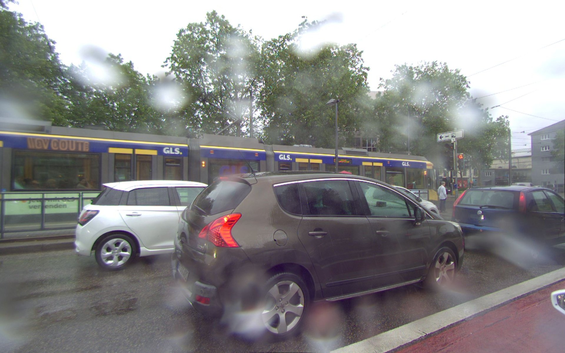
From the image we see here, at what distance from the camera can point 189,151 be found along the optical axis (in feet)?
37.4

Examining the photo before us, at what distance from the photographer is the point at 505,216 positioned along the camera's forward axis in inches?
229

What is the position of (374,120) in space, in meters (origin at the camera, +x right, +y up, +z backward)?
(13.77, 8.62, -44.40)

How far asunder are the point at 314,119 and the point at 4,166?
81.9 ft

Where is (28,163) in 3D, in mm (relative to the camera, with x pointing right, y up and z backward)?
(-7789, 430, -8811)

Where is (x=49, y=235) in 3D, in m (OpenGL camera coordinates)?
(-5.44, -1.26, -6.72)

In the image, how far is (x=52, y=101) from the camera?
2769 centimetres

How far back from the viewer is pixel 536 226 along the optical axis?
5665 mm

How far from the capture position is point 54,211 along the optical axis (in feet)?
30.1

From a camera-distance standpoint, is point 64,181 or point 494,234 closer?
point 494,234

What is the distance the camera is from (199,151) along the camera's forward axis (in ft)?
37.8

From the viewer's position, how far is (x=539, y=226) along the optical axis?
5.61 m

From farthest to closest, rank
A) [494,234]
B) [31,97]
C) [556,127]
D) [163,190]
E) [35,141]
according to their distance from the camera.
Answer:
[556,127] > [31,97] > [35,141] > [494,234] > [163,190]

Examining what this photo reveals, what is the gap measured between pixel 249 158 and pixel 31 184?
7.38m

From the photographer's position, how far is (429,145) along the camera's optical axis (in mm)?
44494

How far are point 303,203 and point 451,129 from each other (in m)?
16.1

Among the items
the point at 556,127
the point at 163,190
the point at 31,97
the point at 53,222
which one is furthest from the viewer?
the point at 556,127

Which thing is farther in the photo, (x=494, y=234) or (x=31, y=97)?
(x=31, y=97)

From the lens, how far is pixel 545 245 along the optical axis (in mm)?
5424

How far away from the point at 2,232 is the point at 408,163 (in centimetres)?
1805

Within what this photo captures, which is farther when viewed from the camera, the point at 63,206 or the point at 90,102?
the point at 90,102

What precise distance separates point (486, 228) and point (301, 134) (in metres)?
29.1

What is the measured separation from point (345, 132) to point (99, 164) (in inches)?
1699
